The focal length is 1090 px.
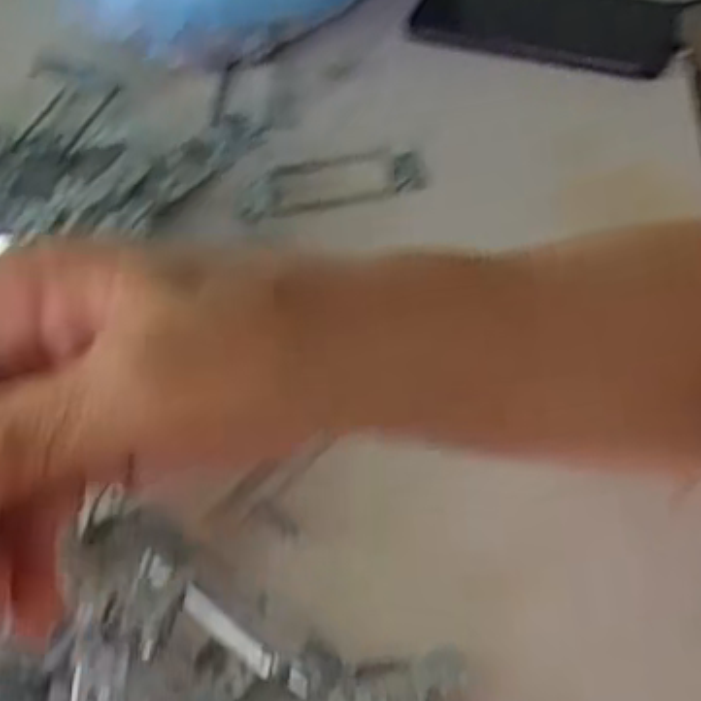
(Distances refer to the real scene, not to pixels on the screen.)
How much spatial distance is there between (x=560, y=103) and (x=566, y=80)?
0.02 metres

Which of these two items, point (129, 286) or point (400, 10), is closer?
point (129, 286)

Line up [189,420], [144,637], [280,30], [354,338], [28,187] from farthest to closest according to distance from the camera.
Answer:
1. [280,30]
2. [28,187]
3. [144,637]
4. [354,338]
5. [189,420]

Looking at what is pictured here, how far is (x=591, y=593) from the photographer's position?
494 mm

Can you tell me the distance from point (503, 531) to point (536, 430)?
0.412 feet

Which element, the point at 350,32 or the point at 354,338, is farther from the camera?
the point at 350,32

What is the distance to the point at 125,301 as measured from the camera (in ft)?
0.89

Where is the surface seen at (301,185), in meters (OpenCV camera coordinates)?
(-0.028, -0.095, 0.618)

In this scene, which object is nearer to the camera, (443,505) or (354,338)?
(354,338)

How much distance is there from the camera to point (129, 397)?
261 mm

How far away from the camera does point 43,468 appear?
265 mm

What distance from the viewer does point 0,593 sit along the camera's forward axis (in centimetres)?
27.0

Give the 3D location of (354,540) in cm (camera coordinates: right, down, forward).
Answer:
(0.1, 8.2, 48.6)

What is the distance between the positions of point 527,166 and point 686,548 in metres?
0.24

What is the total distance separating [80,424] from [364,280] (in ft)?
0.31

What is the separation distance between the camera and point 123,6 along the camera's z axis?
68.2cm

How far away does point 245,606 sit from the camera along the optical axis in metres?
0.47

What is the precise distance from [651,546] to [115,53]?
0.45 m

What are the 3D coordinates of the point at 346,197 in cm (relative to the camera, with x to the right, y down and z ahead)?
(-0.2, -8.8, 61.5)

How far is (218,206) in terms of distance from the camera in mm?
606

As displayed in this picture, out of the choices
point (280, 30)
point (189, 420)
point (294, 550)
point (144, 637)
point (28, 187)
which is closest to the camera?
point (189, 420)

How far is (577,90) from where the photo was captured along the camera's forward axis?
66.1cm

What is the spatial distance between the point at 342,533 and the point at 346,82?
317mm
